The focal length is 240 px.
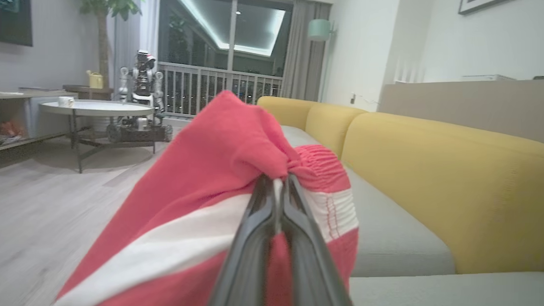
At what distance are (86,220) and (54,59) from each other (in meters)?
2.19

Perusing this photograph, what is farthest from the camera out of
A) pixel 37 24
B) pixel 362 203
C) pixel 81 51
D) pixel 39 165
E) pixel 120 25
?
pixel 120 25

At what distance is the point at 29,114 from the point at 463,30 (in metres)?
3.16

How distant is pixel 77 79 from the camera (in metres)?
2.76

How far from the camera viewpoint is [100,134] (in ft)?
8.80

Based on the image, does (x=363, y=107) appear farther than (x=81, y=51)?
No

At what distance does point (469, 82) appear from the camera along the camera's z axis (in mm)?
1107

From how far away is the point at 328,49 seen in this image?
3.51 metres

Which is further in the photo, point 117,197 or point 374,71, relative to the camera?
point 374,71

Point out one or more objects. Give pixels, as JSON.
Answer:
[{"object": "garment", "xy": [216, 158]}]

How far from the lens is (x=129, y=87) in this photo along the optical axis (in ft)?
8.65

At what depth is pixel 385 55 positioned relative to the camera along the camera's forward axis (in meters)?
1.89

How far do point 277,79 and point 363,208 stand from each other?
3456mm

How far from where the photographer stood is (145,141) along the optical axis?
8.279 ft

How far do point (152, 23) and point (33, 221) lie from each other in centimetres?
338.7

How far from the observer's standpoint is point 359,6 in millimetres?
2522

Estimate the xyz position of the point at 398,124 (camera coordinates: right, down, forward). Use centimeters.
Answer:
(62.4, -14.0, 116.0)

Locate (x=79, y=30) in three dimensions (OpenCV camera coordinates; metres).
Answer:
(-2.215, -1.409, 2.702)
